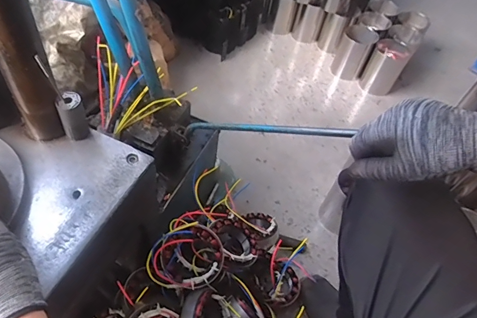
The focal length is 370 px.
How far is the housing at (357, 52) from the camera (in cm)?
140.7
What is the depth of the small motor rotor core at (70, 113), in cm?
59.0
